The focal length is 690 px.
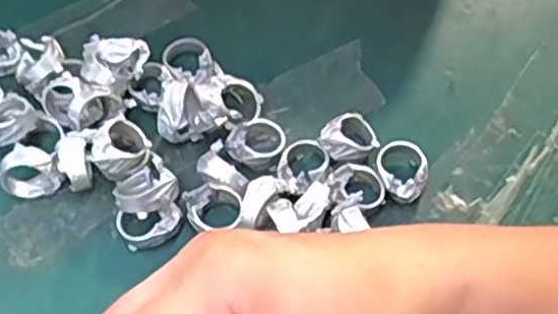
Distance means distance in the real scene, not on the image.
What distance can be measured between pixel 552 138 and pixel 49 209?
247mm

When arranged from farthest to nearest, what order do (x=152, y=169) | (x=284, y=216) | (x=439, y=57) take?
(x=439, y=57)
(x=152, y=169)
(x=284, y=216)

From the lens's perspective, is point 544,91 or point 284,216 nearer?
point 284,216

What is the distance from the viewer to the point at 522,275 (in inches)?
9.11

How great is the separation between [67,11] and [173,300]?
0.256m

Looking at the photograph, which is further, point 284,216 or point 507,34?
point 507,34

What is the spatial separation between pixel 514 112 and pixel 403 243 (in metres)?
0.155

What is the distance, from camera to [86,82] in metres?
0.340

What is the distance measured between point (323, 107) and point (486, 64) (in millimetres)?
89

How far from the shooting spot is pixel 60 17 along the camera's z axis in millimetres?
397

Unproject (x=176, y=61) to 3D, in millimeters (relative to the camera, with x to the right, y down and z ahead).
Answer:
(-55, -51, 374)

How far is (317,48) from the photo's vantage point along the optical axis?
37.8 cm

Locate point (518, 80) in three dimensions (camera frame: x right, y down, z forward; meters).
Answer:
(0.123, -0.039, 0.356)

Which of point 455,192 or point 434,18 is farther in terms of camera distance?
point 434,18

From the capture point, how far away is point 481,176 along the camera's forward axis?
0.331 metres

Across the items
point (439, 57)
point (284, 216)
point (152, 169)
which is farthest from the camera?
point (439, 57)

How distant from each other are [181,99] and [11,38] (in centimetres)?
10.6

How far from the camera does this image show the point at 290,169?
0.326 m

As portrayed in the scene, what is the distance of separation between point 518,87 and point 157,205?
7.52 inches

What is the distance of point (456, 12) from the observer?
1.264 ft

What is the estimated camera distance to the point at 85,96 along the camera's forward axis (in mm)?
338

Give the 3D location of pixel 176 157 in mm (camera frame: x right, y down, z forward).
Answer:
(-51, 0, 346)

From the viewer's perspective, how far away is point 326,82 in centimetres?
36.5
